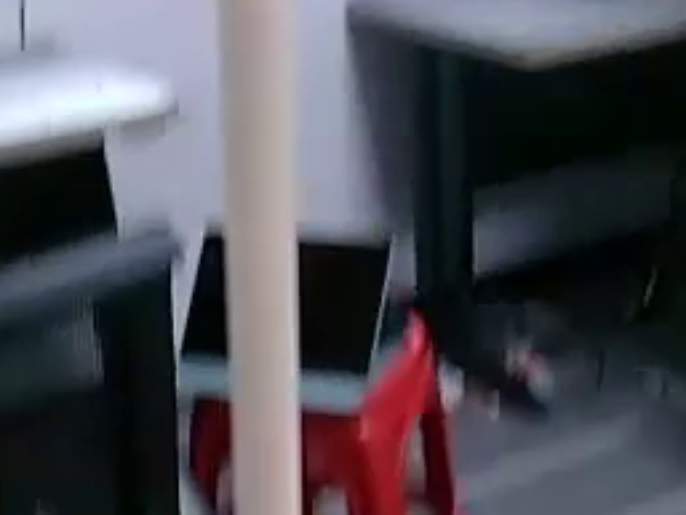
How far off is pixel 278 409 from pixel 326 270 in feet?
3.423

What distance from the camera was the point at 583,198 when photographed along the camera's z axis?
2005 mm

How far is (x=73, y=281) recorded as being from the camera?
504 mm

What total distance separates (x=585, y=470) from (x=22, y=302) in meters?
1.164

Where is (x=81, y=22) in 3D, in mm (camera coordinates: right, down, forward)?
(-329, -293, 1554)

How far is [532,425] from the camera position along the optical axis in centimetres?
164.5

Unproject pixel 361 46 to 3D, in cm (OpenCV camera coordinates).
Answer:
(2.7, -31.4, 186.2)

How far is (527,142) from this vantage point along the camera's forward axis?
1.906 m

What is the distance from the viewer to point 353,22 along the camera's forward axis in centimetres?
183.5

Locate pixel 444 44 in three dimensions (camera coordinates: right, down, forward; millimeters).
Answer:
(138, -291, 1710)

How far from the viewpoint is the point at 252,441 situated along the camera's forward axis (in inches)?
4.76

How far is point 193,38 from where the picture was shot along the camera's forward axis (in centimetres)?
163.0

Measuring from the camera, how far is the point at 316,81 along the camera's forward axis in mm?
1857

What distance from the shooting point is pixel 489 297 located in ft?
6.427

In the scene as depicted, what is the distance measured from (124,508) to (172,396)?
0.069 metres
